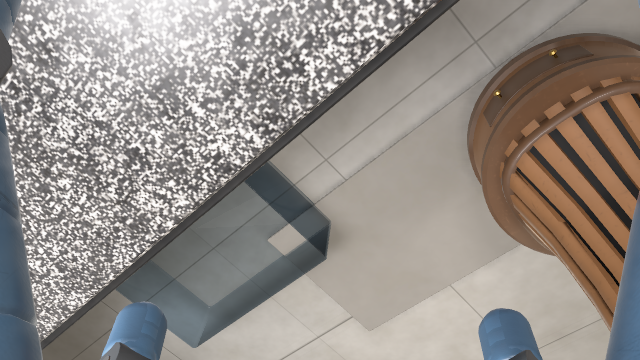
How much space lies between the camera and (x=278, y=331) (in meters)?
2.121

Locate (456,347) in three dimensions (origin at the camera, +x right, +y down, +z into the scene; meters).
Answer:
(0.569, 0.698, 2.069)

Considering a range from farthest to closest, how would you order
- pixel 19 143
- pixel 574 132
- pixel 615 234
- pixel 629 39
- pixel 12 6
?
pixel 629 39 → pixel 574 132 → pixel 615 234 → pixel 19 143 → pixel 12 6

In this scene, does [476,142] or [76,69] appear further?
[476,142]

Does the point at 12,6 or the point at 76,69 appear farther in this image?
the point at 76,69

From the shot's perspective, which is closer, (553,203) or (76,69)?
(76,69)

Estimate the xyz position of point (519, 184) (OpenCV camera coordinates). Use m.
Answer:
(0.518, 0.012, 1.288)

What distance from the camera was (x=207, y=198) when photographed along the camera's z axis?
0.744 metres

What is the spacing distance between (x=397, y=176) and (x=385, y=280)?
0.459 metres

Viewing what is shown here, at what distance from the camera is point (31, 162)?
73.8 cm

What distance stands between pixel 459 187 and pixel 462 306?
1.809ft

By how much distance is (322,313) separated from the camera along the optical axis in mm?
2047

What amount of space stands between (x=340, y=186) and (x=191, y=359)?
1157 mm

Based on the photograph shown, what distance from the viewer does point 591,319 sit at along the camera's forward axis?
193.0 centimetres

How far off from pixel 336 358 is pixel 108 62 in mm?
1816

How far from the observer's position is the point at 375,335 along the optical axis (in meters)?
2.079

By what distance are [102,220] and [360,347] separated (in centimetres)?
158.0

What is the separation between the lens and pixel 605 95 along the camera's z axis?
1.182 metres

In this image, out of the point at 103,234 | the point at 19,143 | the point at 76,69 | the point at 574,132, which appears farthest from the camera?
the point at 574,132

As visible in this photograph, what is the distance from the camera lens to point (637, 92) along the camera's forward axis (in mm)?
1171

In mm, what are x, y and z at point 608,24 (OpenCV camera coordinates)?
(811, -437, 1396)

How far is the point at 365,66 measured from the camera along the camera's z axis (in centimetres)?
67.1

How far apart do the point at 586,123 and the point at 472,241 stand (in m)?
0.692
